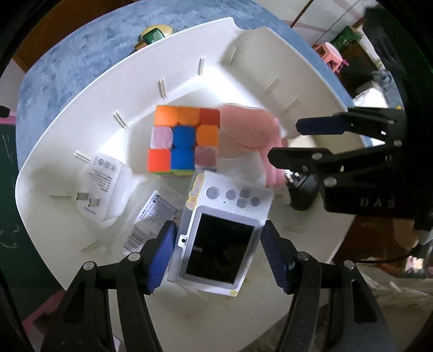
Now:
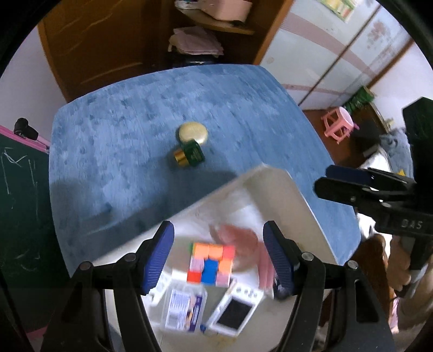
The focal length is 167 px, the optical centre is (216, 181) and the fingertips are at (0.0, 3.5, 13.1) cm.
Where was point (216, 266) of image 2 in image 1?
[192, 137]
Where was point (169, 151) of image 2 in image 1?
[130, 51]
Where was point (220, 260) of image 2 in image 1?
[198, 127]
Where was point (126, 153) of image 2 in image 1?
[86, 69]
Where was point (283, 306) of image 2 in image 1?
[308, 218]
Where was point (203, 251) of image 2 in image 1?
[168, 118]
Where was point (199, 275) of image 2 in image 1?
[166, 154]
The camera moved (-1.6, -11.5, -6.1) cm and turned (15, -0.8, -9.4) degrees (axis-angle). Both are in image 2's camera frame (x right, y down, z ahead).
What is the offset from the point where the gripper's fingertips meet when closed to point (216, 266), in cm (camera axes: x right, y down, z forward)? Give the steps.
Match in image 1: (192, 137)
Lens distortion: too large to triangulate
Depth ≈ 19.0 cm
Right of the camera ≈ -0.1 cm
Down from the camera ≈ 10.7 cm
Offset = (right, down, depth) − fingertips = (-0.1, 10.7, 19.0) − (0.0, 3.5, 13.1) = (-0.1, 7.2, 5.9) cm
Between the fingers? no
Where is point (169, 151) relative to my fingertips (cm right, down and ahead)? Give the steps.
Match in image 1: (130, 51)
Lens distortion: too large to triangulate
Depth ≈ 28.8 cm
Right of the camera ≈ -8.6 cm
Down from the camera ≈ -5.4 cm
Offset = (right, down, depth) − fingertips = (-8.6, -5.4, 28.8) − (0.0, 3.5, 13.1) = (-8.6, -8.9, 15.7) cm
Between the fingers? no
